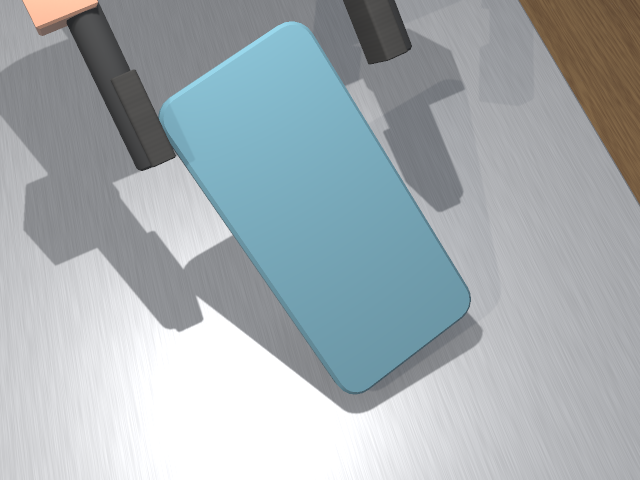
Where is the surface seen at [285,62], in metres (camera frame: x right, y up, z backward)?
(-0.014, 0.071, -0.332)

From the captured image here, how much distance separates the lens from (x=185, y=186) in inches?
17.01

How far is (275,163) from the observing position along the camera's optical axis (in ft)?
1.102

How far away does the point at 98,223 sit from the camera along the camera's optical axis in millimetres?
420

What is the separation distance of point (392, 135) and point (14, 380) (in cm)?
22.7

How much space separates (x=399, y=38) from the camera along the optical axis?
1.100 ft

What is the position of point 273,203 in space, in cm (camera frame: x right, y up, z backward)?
(-1.9, 1.5, -33.8)

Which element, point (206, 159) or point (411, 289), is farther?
point (411, 289)

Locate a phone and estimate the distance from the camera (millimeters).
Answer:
[316,205], 343 millimeters

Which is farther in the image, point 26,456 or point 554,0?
point 554,0

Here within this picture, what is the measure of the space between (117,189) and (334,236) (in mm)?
142

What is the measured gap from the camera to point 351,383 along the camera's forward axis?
35.8 centimetres

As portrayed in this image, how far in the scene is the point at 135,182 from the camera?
433 mm

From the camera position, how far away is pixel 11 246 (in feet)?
1.354

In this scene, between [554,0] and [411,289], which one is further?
[554,0]

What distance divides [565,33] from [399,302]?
1135 mm

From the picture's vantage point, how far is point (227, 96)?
1.073ft

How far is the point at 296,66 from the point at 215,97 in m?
0.035
